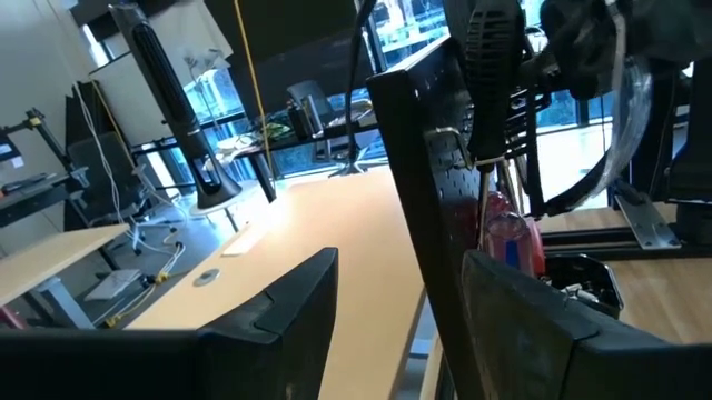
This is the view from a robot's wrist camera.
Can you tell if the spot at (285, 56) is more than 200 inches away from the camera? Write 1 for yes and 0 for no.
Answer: 0
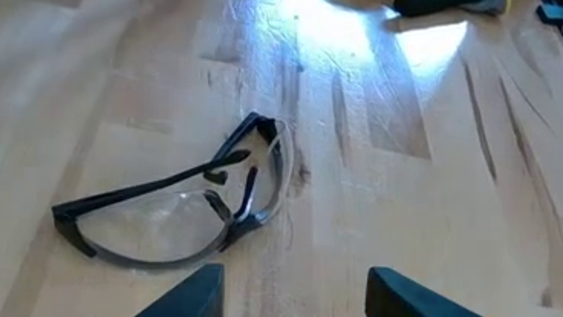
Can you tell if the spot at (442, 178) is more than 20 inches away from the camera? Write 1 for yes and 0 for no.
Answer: 0
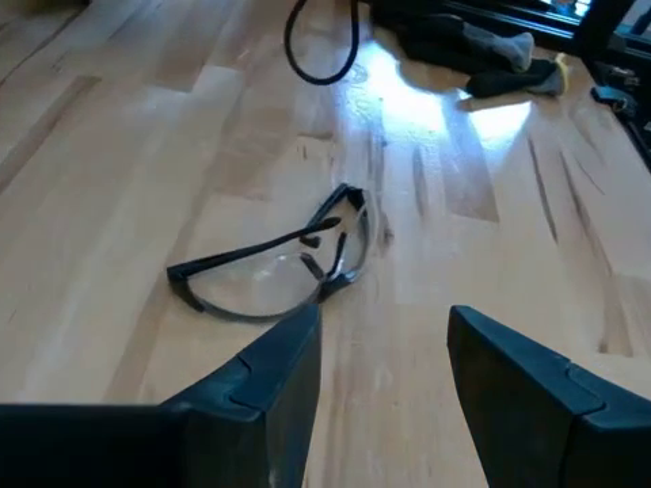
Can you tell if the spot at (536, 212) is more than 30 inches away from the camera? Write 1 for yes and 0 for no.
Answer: 0
